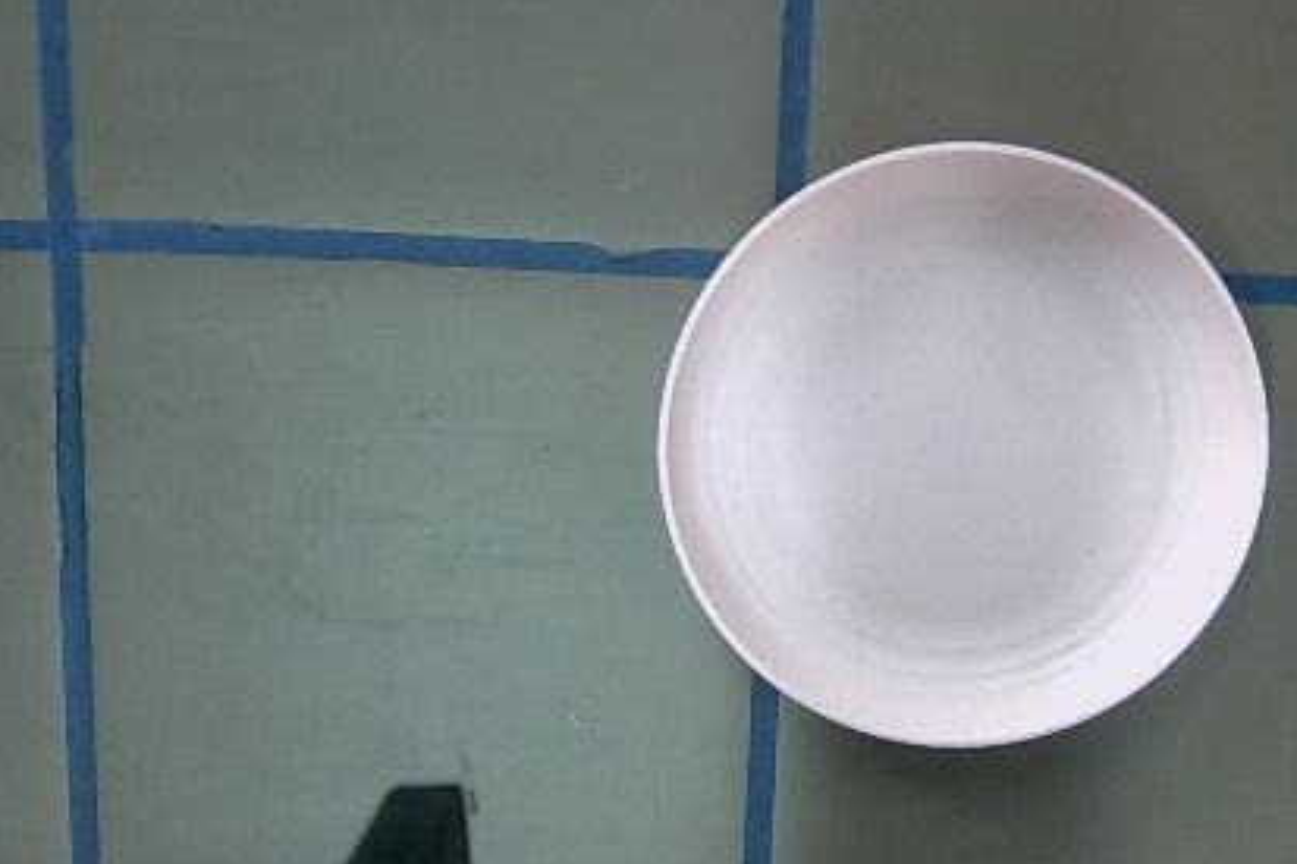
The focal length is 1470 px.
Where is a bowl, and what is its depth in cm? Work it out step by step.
Pixel: (968, 435)
Edges: (748, 660), (1179, 229)
Span in pixels = sqrt((1179 - 748)**2 + (660 - 229)**2) = 610 px
Physical span ~ 19.7 cm
Depth = focal length * physical span / span in pixels = 1470 * 19.7 / 610 = 47.5 cm
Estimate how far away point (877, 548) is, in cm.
50.3
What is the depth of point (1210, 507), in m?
0.490
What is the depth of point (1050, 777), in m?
0.525
